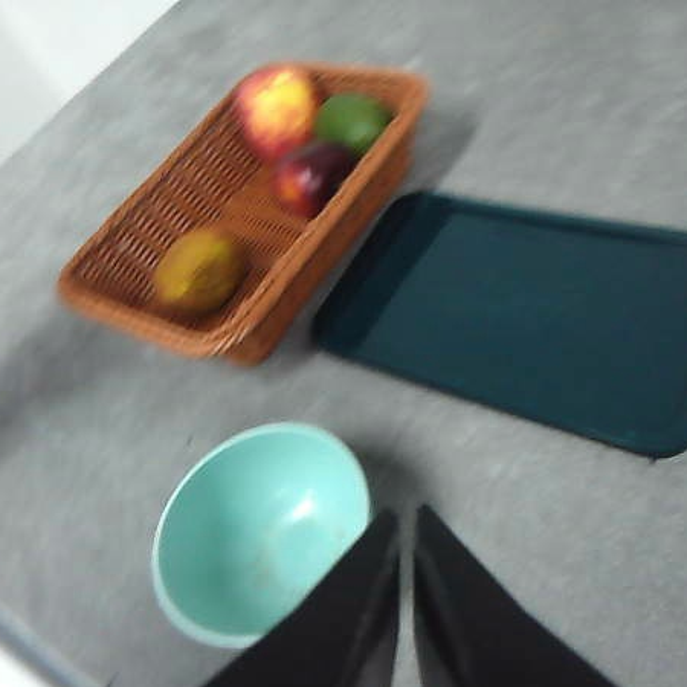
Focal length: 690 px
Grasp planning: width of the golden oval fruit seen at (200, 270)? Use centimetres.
7.6 cm or so.
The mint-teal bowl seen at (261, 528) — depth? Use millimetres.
Looks like 414 mm.
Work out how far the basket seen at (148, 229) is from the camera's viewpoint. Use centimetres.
It's about 57.3 cm away.
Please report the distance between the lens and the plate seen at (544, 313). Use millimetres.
Its depth is about 450 mm.
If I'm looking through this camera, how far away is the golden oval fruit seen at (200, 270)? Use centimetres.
The golden oval fruit seen at (200, 270) sits about 50.0 cm away.
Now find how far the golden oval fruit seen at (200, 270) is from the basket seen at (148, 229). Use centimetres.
Close to 10.7 cm.
